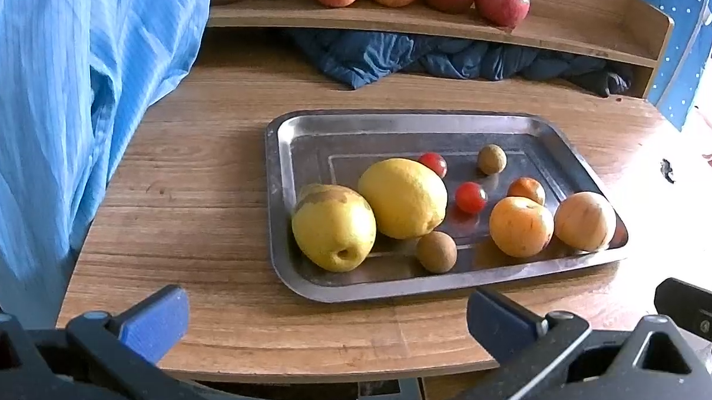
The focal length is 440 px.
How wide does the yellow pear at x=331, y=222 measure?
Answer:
The real-world width of the yellow pear at x=331, y=222 is close to 5.2 centimeters.
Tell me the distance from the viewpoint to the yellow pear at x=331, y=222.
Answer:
The yellow pear at x=331, y=222 has a depth from the camera of 25.1 centimeters.
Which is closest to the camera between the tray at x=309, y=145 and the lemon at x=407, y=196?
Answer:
In the comparison between the tray at x=309, y=145 and the lemon at x=407, y=196, the closer to the camera is the lemon.
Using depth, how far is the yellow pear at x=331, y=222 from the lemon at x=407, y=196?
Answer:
The lemon at x=407, y=196 lies at a distance from the yellow pear at x=331, y=222 of about 5.6 centimeters.
